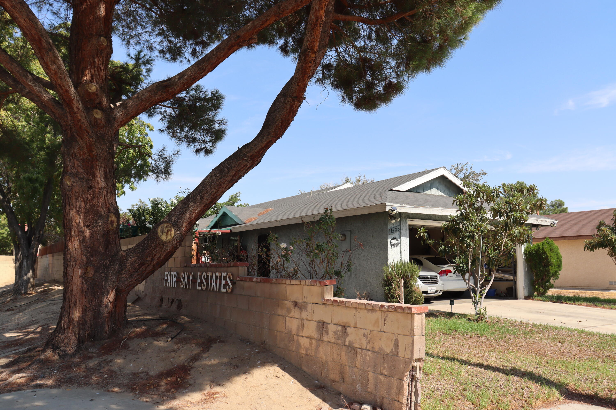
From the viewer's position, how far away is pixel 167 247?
6793 millimetres

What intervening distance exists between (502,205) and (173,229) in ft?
22.6

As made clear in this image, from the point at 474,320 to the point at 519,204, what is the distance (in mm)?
2716

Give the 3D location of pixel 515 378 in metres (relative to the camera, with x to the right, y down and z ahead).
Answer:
(2.79, 2.34, 5.71)

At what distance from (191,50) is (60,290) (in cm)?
1159

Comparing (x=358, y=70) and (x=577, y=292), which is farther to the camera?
(x=577, y=292)

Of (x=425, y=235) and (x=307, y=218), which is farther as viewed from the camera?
(x=307, y=218)

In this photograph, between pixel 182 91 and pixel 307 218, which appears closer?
pixel 182 91

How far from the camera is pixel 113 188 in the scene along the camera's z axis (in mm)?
7387

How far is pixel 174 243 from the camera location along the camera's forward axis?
22.4 feet

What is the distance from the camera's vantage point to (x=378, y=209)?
1138 cm

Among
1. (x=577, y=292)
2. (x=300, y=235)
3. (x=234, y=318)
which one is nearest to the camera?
(x=234, y=318)

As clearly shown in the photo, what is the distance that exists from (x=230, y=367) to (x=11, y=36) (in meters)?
11.4

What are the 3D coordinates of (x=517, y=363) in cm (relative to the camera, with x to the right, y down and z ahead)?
(312, 237, 631)

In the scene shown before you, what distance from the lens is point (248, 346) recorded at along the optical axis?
21.8ft

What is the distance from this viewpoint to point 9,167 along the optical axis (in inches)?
667

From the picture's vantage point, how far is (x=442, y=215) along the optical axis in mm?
12797

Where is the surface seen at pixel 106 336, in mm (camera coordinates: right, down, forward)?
(-3269, 2132, 6879)

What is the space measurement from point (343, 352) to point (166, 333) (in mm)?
3466

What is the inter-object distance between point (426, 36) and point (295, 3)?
10.3ft

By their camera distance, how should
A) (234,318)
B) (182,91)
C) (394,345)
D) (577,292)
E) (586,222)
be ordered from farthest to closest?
(586,222) > (577,292) > (182,91) > (234,318) > (394,345)

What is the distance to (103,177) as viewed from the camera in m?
7.20

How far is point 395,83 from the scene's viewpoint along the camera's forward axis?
9.77 metres
